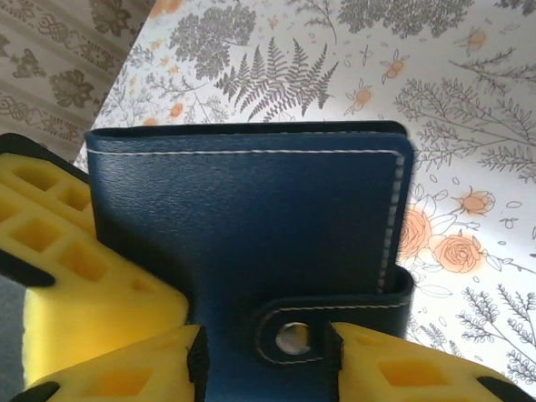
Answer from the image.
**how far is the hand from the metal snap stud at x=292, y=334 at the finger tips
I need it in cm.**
roughly 0.8 centimeters

